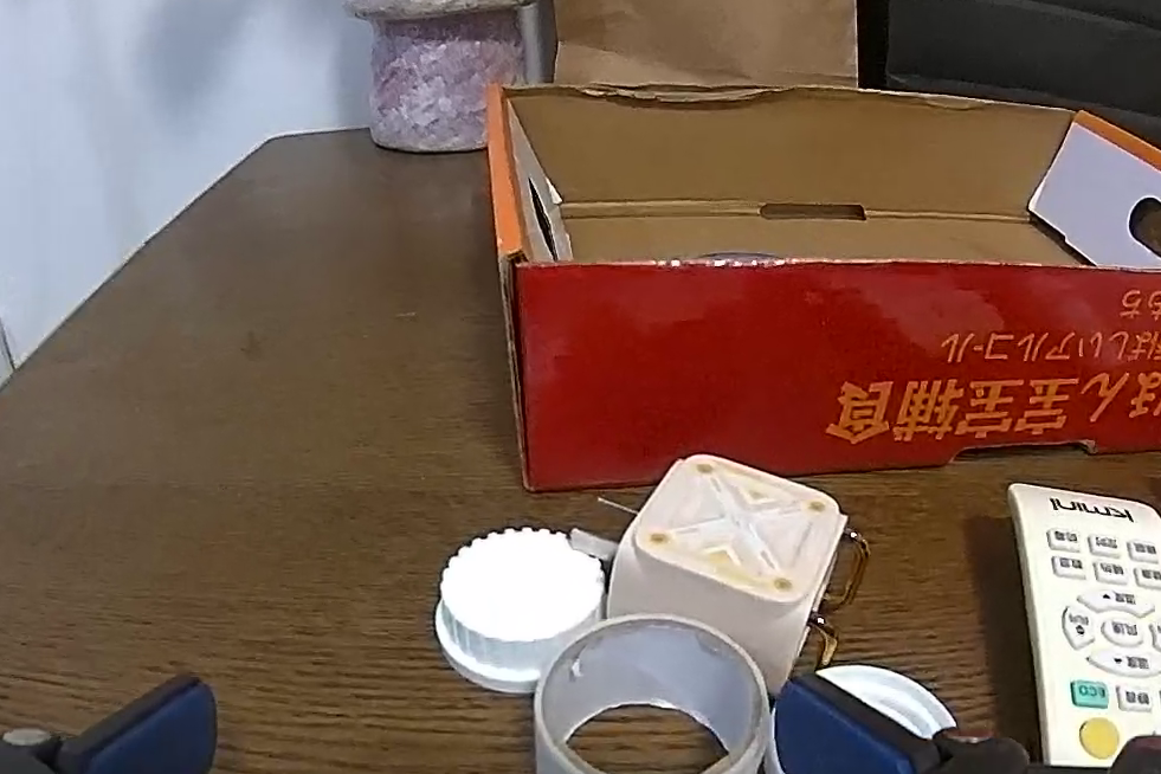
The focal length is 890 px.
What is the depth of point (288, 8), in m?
0.61
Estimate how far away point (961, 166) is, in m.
0.41
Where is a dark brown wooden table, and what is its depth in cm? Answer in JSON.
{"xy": [290, 411], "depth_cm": 30.1}
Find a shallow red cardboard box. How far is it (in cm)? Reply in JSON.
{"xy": [894, 387], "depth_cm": 23.2}
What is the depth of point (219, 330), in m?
0.36
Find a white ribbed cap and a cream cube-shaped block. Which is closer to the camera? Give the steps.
White ribbed cap: pixel (521, 606), depth ≈ 19.6 cm
Cream cube-shaped block: pixel (722, 571), depth ≈ 17.5 cm
Comparison: 17.5 < 19.6
Answer: cream cube-shaped block
